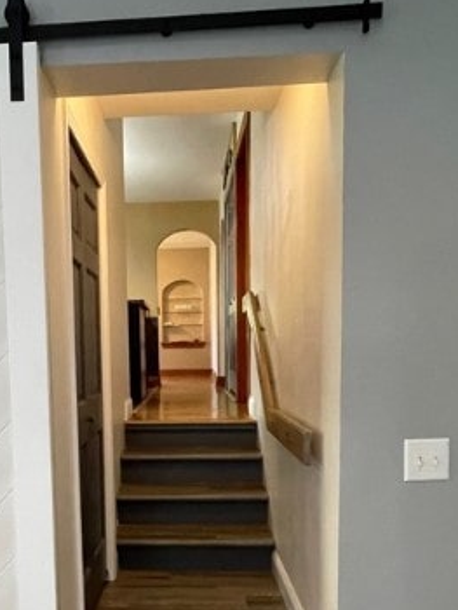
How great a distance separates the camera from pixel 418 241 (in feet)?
6.19

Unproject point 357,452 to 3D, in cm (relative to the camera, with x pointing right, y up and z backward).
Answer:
(39, -47, -181)

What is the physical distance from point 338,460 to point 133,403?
3155 millimetres

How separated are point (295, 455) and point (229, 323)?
4451 mm

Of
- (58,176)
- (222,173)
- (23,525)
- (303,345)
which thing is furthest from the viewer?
(222,173)

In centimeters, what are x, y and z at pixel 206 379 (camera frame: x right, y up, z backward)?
(-36, -116, -866)

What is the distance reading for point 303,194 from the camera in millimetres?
2558

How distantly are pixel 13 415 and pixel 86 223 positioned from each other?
125 cm

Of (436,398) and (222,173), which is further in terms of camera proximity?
(222,173)

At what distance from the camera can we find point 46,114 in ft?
6.27

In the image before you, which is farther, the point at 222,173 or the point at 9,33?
the point at 222,173

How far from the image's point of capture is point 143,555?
2992 millimetres

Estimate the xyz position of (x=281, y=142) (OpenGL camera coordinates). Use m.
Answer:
(0.23, 0.77, -3.15)

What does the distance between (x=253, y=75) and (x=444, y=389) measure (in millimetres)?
1144

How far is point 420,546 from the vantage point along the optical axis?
1.80 meters

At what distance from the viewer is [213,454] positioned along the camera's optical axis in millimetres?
3677

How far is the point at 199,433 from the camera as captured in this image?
393cm

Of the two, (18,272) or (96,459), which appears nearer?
(18,272)

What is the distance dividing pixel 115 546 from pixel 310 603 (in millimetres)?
1215

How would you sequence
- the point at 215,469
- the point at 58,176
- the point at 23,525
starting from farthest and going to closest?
1. the point at 215,469
2. the point at 58,176
3. the point at 23,525

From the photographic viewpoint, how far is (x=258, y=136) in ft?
13.6

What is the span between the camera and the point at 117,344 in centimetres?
361

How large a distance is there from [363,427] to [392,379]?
171 millimetres
